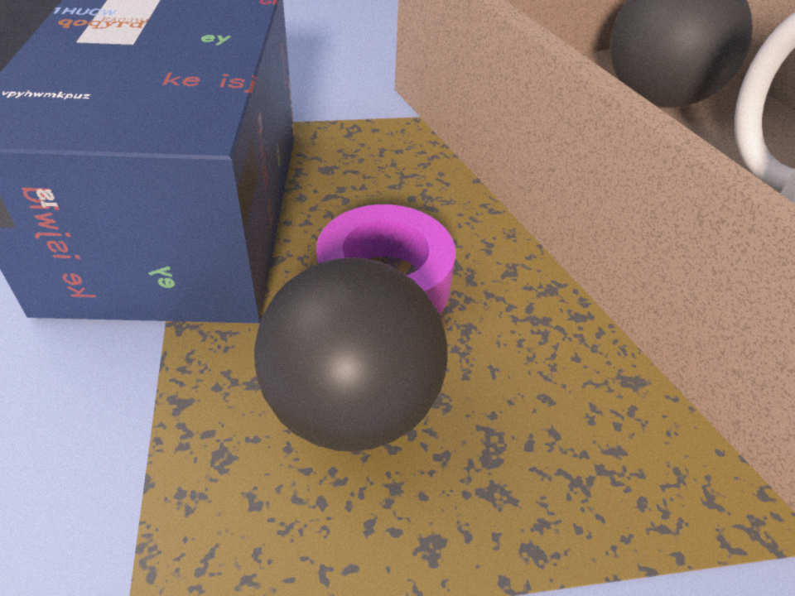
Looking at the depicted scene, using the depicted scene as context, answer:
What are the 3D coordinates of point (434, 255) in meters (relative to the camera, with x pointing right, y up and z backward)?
(0.014, 0.016, -0.238)

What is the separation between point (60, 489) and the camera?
0.626 feet

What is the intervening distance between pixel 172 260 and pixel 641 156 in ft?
0.509

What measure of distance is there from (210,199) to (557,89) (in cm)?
12.9

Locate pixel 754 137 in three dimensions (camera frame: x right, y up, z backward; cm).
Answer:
(14.6, 6.6, -26.6)

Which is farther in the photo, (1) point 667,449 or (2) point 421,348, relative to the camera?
(1) point 667,449

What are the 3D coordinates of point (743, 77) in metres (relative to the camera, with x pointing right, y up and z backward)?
(0.200, 0.128, -0.376)

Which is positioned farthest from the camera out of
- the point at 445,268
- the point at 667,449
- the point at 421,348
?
the point at 445,268

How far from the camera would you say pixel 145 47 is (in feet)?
0.746

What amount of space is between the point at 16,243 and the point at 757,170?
27.9cm

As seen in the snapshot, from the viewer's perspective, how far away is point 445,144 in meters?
0.323

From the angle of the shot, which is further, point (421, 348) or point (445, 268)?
point (445, 268)

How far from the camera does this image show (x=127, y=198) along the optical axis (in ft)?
0.638

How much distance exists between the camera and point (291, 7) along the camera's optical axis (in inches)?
16.89

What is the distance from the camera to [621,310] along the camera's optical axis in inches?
9.42

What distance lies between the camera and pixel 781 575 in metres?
0.182

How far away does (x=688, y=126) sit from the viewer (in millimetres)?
339

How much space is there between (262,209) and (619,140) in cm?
12.6

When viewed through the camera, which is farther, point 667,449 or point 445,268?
point 445,268

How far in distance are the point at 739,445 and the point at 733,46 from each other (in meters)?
0.199

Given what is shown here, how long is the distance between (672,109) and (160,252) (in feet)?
0.913

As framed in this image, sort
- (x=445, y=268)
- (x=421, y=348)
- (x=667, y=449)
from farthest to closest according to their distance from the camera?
1. (x=445, y=268)
2. (x=667, y=449)
3. (x=421, y=348)

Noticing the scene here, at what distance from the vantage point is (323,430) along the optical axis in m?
0.173
